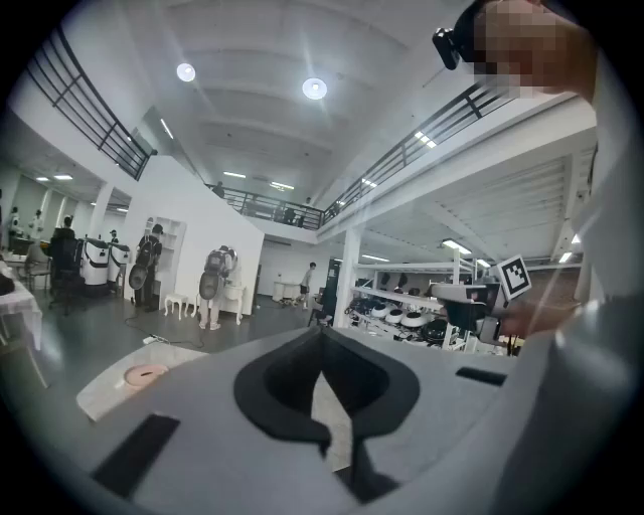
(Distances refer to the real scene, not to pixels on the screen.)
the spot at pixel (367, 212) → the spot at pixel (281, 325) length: 306 centimetres
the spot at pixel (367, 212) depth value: 261 centimetres
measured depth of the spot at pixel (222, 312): 310 centimetres
